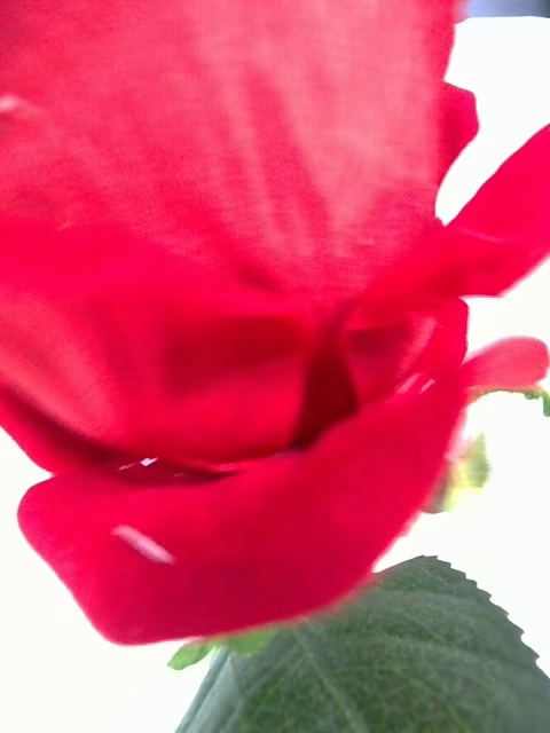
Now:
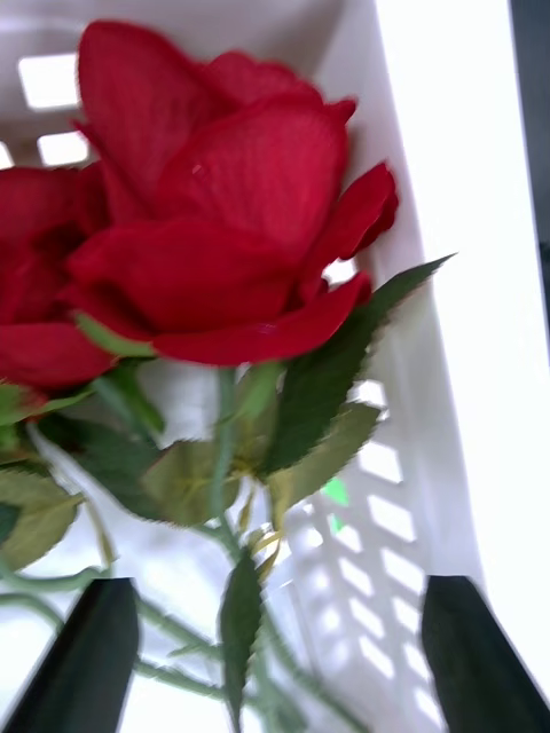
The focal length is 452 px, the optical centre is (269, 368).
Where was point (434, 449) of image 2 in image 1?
out of view
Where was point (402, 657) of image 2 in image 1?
out of view
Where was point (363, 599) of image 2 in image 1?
out of view
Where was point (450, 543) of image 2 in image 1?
out of view
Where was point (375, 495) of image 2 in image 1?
out of view
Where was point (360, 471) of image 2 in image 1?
out of view
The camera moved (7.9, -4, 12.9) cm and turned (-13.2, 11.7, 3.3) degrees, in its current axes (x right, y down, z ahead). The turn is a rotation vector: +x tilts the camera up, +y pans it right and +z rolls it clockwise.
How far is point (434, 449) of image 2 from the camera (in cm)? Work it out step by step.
Match in image 1: out of view, so can't triangulate
Depth by eye ≈ 14.3 cm
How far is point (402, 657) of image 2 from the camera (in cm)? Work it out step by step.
Match in image 1: out of view, so can't triangulate
Depth by eye ≈ 20.1 cm
